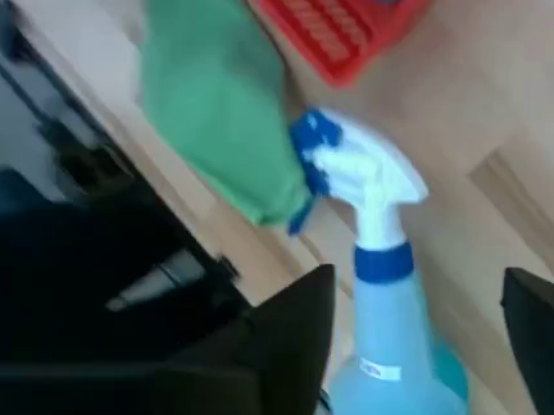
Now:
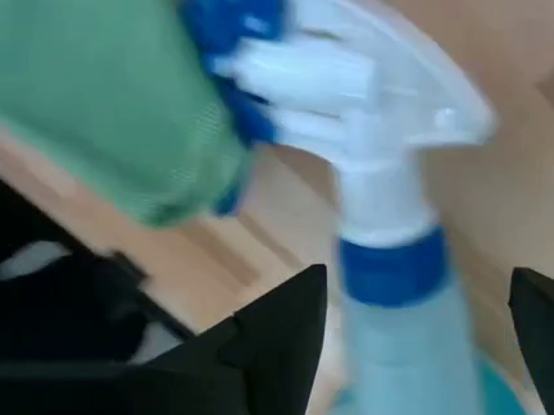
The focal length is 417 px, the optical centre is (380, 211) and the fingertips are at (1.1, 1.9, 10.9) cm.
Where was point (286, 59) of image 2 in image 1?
[338, 155]
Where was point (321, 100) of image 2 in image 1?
[351, 175]
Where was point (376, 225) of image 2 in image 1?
[374, 240]
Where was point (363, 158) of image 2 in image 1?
[370, 205]
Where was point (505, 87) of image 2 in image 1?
[449, 175]
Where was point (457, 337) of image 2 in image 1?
[415, 305]
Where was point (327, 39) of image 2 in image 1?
[358, 147]
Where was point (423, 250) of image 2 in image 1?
[399, 254]
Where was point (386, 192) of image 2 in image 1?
[380, 223]
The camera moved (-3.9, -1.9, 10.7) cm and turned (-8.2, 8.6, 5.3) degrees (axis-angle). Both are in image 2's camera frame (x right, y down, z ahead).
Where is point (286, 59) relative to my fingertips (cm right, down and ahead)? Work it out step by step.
In image 1: (338, 155)
Lens distortion: small
Without the rotation = (338, 155) rotated by (8.2, -8.6, -5.3) degrees = (263, 98)
Disparity in y = 98 - 59 = 39 px
Pixels from centre = 98 - 211 = -113 px
Depth = (focal length · move down - pixels from centre · move ahead) / disparity = (417 · (-1.9) - (-113) · 10.7) / 39 = (-792.3 - (-1209.1)) / 39 = 416.8 / 39 = 10.7 cm
Right of the camera = (x - centre x) · depth / focal length = (286 - 380) · 10.7 / 417 = -2.4 cm
Down from the camera = (y - centre y) · depth / focal length = (59 - 211) · 10.7 / 417 = -3.9 cm
From the fingertips = (right, down, depth) - fingertips = (-2.4, -3.9, 10.7) - (1.1, 1.9, 10.9) = (-3.5, -5.8, -0.2) cm
Would closing now pinch that exact spot? no
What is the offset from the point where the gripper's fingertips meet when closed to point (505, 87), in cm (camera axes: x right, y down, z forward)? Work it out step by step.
In image 1: (449, 175)
Lens distortion: small
Without the rotation = (449, 175) rotated by (8.2, -8.6, -5.3) degrees = (380, 111)
Disparity in x = 380 - 505 = -125 px
Pixels from centre = 380 - 380 = 0 px
Depth = (focal length · move right - pixels from centre · move ahead) / disparity = (417 · (-3.9) - 0 · 10.7) / (-125) = (-1626.3 - 0) / (-125) = -1626.3 / (-125) = 13.0 cm
Right of the camera = (x - centre x) · depth / focal length = (505 - 380) · 13.0 / 417 = 3.9 cm
Down from the camera = (y - centre y) · depth / focal length = (87 - 211) · 13.0 / 417 = -3.9 cm
From the fingertips = (right, down, depth) - fingertips = (3.9, -3.9, 13.0) - (1.1, 1.9, 10.9) = (2.8, -5.8, 2.1) cm
Would closing now pinch that exact spot? no
